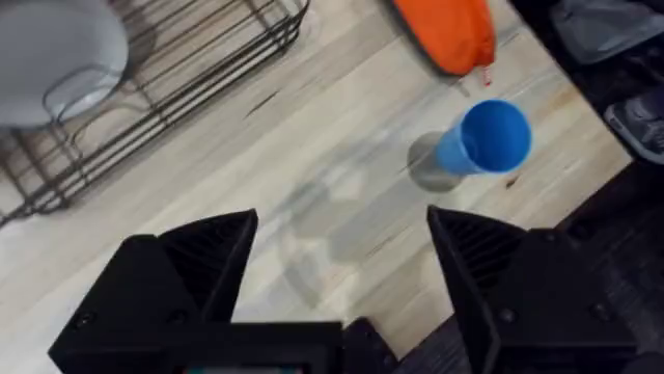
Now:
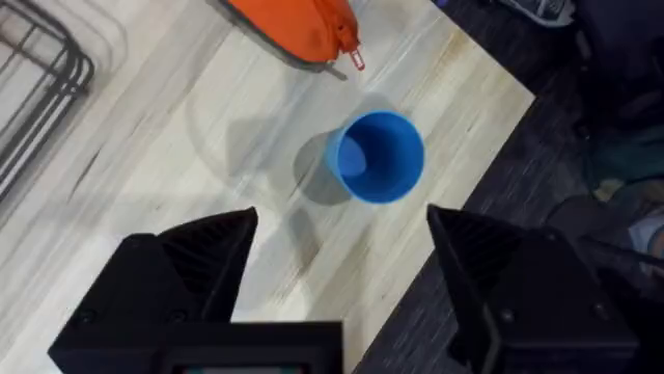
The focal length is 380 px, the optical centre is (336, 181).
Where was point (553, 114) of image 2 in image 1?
[642, 253]
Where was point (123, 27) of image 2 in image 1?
[323, 18]
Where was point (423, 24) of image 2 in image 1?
[542, 74]
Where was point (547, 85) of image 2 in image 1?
[639, 221]
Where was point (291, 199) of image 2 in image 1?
[397, 176]
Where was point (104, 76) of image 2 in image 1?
[299, 45]
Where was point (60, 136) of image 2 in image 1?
[256, 75]
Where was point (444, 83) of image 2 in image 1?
[551, 123]
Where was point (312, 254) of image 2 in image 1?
[403, 226]
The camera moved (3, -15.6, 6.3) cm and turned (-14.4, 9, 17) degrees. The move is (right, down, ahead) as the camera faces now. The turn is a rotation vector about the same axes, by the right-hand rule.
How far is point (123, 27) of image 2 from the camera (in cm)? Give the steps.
In image 1: (323, 18)
Lens distortion: small
With the camera's turn undone = (323, 18) rotated by (14.4, -9, -17) degrees = (183, -94)
Shift in y = -94 − 27 = -121 px
Pixels from centre = -94 − 181 = -275 px
Depth = (focal length × move down − pixels from centre × move ahead) / shift = (380 × (-15.6) − (-275) × 6.3) / (-121) = (-5928 − (-1732.5)) / (-121) = -4195.5 / (-121) = 34.7 cm
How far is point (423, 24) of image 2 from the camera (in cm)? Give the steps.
In image 1: (542, 74)
Lens distortion: small
With the camera's turn undone = (542, 74) rotated by (14.4, -9, -17) degrees = (435, -80)
Shift in y = -80 − 24 = -104 px
Pixels from centre = -80 − 181 = -261 px
Depth = (focal length × move down − pixels from centre × move ahead) / shift = (380 × (-15.6) − (-261) × 6.3) / (-104) = (-5928 − (-1644.3)) / (-104) = -4283.7 / (-104) = 41.2 cm
